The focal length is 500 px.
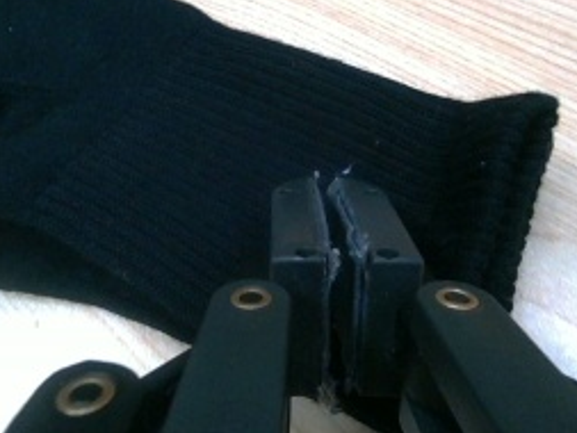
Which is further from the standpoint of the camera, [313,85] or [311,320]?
[313,85]

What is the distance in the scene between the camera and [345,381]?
8.4cm

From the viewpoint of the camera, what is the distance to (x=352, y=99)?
10.9 centimetres

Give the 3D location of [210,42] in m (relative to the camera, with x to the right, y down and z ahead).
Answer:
(-0.021, -0.046, 0.130)

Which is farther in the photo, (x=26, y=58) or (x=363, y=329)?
(x=26, y=58)

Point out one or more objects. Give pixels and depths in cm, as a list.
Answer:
- sock (135, 133): 11.2 cm

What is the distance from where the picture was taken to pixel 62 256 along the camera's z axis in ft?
0.324

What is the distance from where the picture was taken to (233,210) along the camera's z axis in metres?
0.098

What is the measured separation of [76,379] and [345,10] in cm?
12.9

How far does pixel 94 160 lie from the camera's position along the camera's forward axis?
107 mm

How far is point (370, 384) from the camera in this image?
81 millimetres

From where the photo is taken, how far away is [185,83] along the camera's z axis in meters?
0.122

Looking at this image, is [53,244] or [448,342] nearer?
[448,342]

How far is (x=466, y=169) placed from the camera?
0.095 m

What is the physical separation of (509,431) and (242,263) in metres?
0.055

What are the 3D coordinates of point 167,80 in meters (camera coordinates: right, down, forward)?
(-0.030, -0.034, 0.123)

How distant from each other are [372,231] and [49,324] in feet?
0.264
